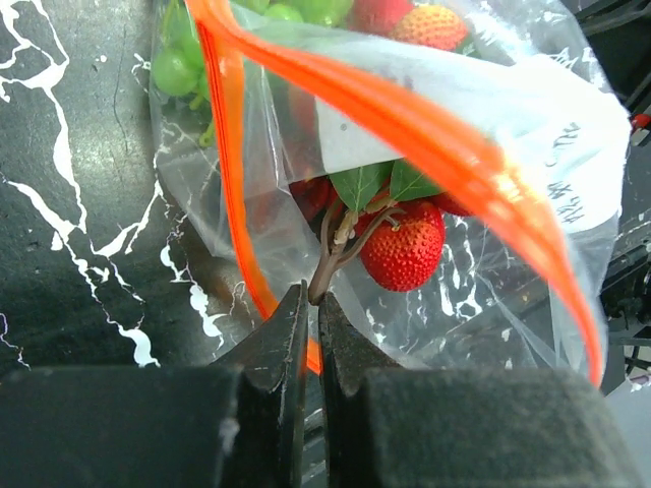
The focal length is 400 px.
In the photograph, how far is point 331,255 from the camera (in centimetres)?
14.8

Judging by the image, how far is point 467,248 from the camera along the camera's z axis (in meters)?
0.294

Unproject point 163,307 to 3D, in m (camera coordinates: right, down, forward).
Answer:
(-0.074, 0.029, 0.191)

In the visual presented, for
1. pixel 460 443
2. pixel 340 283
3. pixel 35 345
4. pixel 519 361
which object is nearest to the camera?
pixel 460 443

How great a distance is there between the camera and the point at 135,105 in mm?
181

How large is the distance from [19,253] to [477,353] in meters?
0.295

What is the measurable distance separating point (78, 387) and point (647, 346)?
0.537m

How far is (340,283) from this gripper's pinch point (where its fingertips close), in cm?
9.1

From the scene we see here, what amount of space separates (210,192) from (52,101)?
2.96 inches

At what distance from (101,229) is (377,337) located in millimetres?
170

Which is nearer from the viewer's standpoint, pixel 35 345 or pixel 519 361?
pixel 35 345

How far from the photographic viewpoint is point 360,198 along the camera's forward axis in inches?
5.61

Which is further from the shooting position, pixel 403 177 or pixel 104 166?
pixel 104 166

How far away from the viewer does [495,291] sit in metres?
0.312

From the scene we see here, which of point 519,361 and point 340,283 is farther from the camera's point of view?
point 519,361

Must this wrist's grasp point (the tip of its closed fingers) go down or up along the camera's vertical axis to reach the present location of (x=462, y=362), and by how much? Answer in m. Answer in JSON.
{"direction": "down", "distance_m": 0.068}

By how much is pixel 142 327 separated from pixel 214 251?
49 millimetres

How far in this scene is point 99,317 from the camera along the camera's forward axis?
0.177 m

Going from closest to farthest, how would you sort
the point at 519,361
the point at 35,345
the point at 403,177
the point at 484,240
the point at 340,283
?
the point at 403,177, the point at 35,345, the point at 340,283, the point at 484,240, the point at 519,361

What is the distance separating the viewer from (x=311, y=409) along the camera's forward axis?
0.231m

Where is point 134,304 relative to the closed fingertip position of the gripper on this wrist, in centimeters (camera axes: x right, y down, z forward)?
(-8.4, 0.8, 3.5)

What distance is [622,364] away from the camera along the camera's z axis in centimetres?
41.6

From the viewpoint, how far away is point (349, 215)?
0.487ft

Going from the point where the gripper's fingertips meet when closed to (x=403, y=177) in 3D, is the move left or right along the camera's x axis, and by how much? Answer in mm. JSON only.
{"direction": "right", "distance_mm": 32}

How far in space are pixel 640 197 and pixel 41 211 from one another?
1.754 ft

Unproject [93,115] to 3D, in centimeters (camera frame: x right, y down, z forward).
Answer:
(-9.9, -5.8, 17.3)

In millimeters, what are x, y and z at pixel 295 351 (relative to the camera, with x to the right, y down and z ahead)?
(-5, 23, 89)
